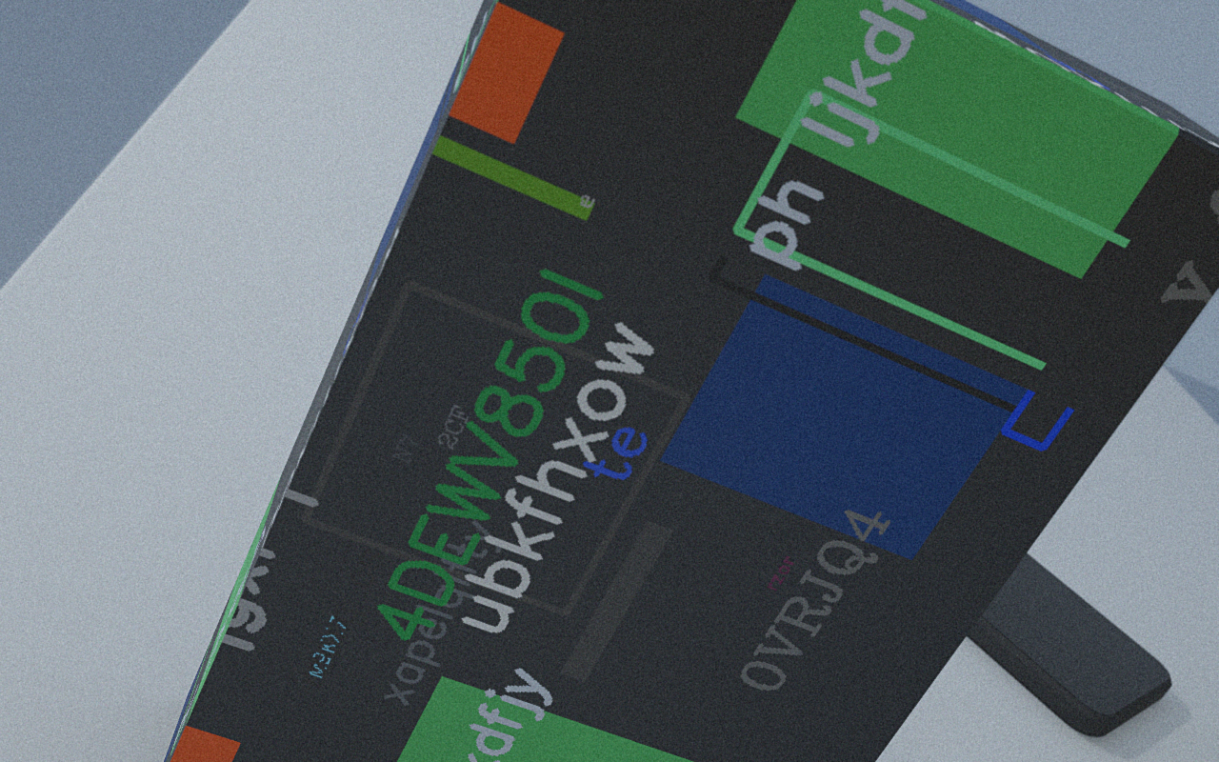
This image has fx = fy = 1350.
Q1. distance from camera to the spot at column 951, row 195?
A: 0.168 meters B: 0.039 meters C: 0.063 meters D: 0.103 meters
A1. A

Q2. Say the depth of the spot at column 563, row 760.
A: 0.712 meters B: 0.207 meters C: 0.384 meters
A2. B

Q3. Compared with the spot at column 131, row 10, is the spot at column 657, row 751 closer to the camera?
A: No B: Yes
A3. B

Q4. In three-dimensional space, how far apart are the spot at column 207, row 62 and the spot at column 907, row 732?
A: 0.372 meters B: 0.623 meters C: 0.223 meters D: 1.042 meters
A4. A

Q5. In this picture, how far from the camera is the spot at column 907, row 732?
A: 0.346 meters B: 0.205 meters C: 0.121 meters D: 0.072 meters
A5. A

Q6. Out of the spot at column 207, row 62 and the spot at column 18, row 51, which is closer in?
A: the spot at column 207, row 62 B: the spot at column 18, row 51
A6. A

